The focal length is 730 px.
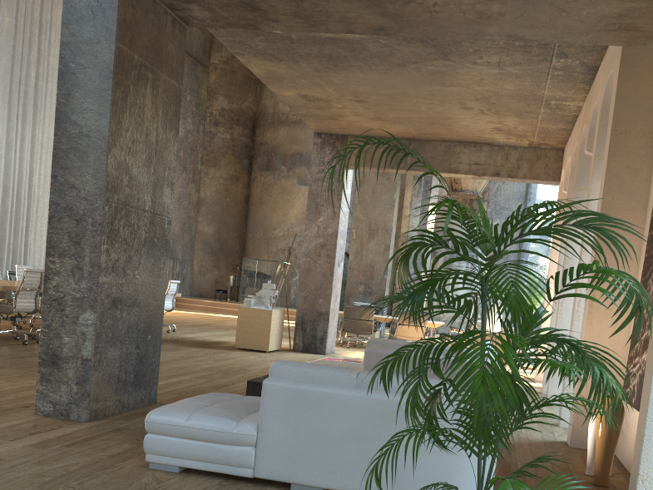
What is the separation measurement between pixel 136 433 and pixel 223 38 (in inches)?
202

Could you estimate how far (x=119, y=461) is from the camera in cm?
435

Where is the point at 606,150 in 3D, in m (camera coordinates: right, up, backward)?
(2.47, 0.83, -6.55)

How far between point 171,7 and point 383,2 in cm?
178

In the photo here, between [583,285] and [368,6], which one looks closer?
[583,285]

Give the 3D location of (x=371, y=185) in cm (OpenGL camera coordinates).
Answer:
(121, 157, -2003)

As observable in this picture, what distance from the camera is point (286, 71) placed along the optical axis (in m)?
9.73

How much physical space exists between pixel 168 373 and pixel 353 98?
4.69 meters

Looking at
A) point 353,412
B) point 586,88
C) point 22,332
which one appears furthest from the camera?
point 22,332

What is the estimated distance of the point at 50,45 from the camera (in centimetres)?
1891

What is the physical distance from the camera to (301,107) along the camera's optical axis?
37.9ft

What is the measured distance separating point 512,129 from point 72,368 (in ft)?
26.1

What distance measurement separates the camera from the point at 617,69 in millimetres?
6518

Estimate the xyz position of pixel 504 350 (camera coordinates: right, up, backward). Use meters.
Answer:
(0.64, -0.38, -2.58)

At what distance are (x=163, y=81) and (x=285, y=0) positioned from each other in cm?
124

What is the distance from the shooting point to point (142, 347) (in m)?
6.16

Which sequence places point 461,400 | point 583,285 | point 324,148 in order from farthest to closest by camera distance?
point 324,148 → point 583,285 → point 461,400

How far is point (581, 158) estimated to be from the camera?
370 inches

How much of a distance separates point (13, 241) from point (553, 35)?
15165 mm

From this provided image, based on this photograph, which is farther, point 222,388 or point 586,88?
point 586,88

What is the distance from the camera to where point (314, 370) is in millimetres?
4175

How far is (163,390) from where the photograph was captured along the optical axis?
7.20 metres

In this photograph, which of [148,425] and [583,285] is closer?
[583,285]
